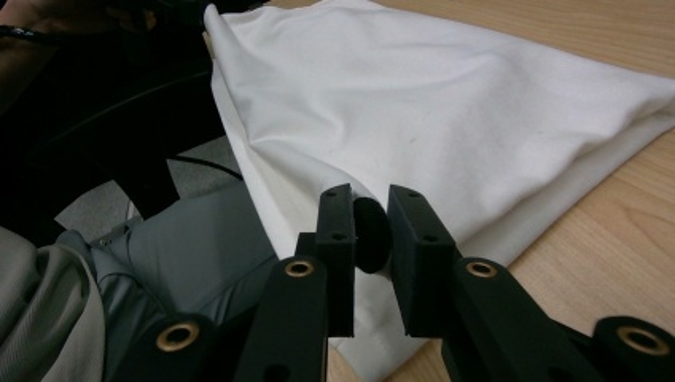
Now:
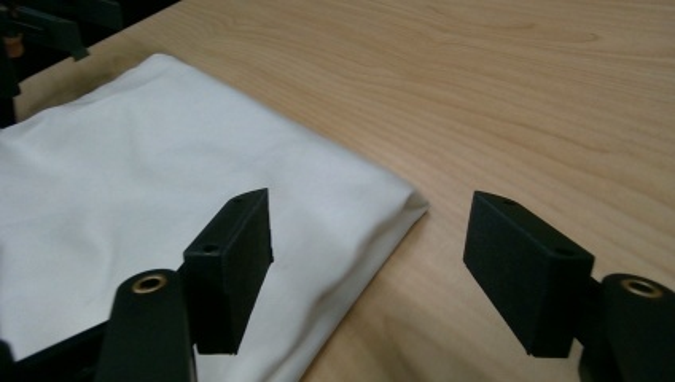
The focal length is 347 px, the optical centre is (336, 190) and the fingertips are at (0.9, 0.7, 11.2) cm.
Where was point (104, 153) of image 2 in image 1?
[314, 50]
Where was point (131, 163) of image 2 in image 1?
[342, 59]
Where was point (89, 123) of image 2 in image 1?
[300, 28]
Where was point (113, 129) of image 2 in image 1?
[322, 33]
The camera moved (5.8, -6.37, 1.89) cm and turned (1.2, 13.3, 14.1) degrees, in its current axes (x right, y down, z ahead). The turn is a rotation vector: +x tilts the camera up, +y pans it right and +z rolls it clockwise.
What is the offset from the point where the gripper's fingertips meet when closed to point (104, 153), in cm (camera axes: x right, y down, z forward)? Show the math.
Match in image 1: (314, 50)
Lens distortion: small
Without the rotation = (314, 50) rotated by (-1.2, -13.3, -14.1) degrees = (197, 71)
Disparity in x = 197 - 104 = 93 px
Pixels from centre = 197 - 336 = -139 px
Depth = (focal length * move right - pixels from centre * move ahead) / disparity = (347 * 5.8 - (-139) * 1.89) / 93 = (2012.6 - (-262.71)) / 93 = 2275.31 / 93 = 24.5 cm
Right of the camera ≈ -16.6 cm
Down from the camera ≈ -2.6 cm
From the fingertips = (right, down, depth) - fingertips = (-16.6, -2.6, 24.5) - (0.9, 0.7, 11.2) = (-17.5, -3.3, 13.3) cm
Between the fingers? no
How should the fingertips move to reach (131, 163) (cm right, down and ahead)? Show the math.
Match in image 1: (342, 59)
Lens distortion: small
Without the rotation = (342, 59) rotated by (-1.2, -13.3, -14.1) degrees = (229, 76)
Disparity in x = 229 - 131 = 98 px
Pixels from centre = 229 - 336 = -107 px
Depth = (focal length * move right - pixels from centre * move ahead) / disparity = (347 * 5.8 - (-107) * 1.89) / 98 = (2012.6 - (-202.23)) / 98 = 2214.83 / 98 = 22.6 cm
Right of the camera ≈ -13.5 cm
Down from the camera ≈ -1.8 cm
From the fingertips = (right, down, depth) - fingertips = (-13.5, -1.8, 22.6) - (0.9, 0.7, 11.2) = (-14.4, -2.5, 11.4) cm
Between the fingers? no
